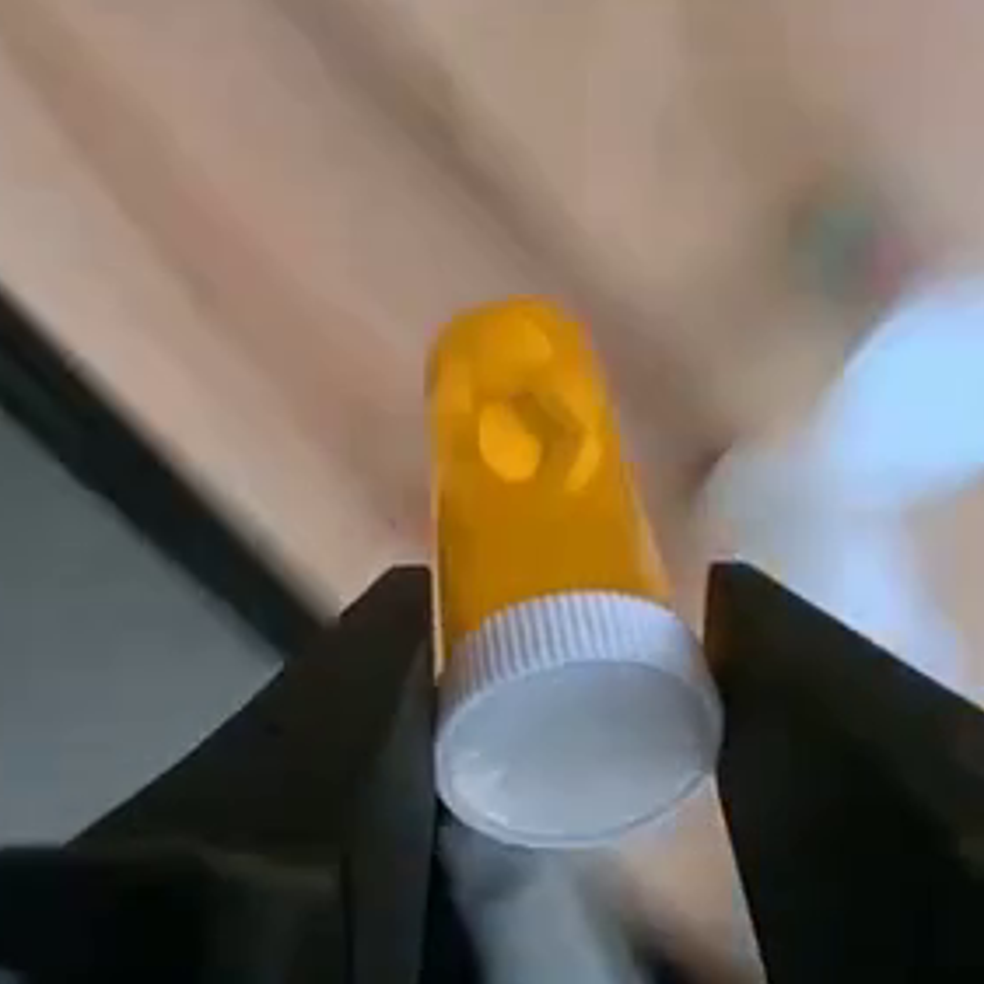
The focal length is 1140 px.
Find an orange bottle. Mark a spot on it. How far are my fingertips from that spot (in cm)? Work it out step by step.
Where the fingertips would meet: pixel (584, 613), depth ≈ 10.9 cm
Orange bottle: pixel (541, 544), depth ≈ 10.0 cm
Forward = object depth - fingertip depth = 10.0 - 10.9 = -0.9 cm
Right of the fingertips ≈ -0.5 cm
Down from the fingertips ≈ -0.8 cm
Distance = √(forward² + right² + down²) = √((-0.9)² + (-0.5)² + (-0.8)²) = 1.3 cm
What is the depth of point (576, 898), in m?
0.287
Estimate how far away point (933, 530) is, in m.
0.237
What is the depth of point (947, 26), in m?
0.194
